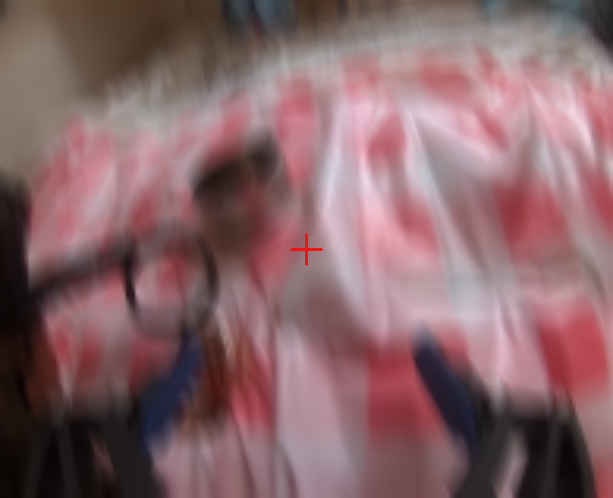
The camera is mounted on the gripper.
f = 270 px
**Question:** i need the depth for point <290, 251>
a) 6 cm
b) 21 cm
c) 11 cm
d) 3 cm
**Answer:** b

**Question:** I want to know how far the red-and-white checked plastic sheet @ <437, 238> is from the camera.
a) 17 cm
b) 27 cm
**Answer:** a

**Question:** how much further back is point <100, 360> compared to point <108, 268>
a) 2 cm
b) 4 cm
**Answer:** b

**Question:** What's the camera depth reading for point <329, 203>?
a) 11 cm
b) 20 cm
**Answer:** b

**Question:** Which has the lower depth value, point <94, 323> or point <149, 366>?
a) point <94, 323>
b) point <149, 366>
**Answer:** b

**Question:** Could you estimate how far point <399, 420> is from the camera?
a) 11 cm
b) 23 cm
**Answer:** a

